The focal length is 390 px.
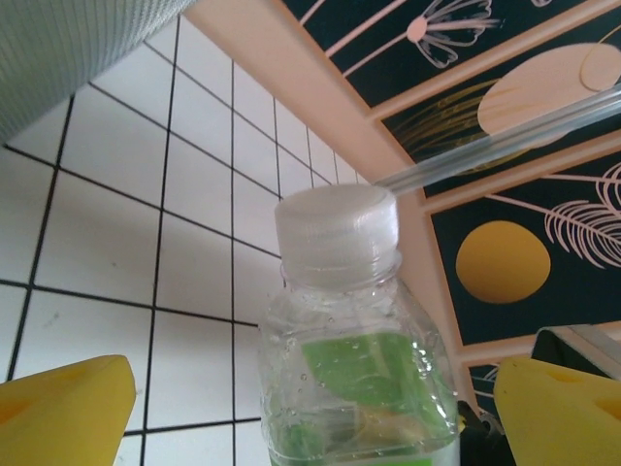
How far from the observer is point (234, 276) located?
445mm

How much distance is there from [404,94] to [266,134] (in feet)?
0.933

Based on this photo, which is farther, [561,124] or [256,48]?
[561,124]

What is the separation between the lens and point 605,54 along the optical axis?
0.663 metres

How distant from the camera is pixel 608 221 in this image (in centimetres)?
71.2

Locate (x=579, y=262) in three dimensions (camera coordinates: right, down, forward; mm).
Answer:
(515, 52, 722)

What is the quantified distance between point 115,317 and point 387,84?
58.2 centimetres

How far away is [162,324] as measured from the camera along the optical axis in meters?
0.346

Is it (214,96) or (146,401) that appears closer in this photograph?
(146,401)

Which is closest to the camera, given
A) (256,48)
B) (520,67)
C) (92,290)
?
(92,290)

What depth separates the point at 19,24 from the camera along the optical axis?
5.60 inches

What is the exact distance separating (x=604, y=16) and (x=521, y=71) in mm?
127

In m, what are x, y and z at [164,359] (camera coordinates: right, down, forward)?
(-0.127, 0.110, 0.337)

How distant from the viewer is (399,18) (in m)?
0.562

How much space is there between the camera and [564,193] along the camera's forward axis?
76.8cm

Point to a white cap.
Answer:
[335, 233]

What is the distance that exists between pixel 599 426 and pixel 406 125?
2.587 ft

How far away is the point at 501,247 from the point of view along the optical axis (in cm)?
81.0
